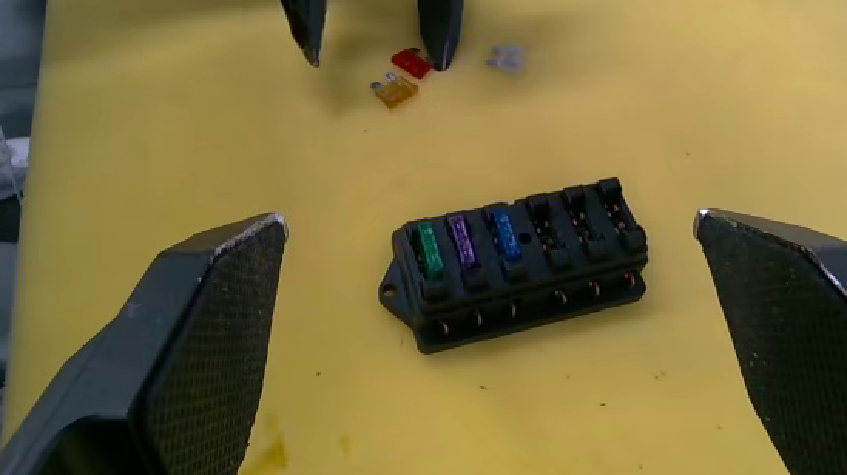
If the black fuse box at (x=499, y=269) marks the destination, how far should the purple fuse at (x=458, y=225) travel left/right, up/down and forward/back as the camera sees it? 0.6 in to the right, 0.6 in down, 0.1 in back
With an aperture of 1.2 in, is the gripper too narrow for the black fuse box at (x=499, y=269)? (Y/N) Y
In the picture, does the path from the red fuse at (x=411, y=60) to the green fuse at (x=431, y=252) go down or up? down
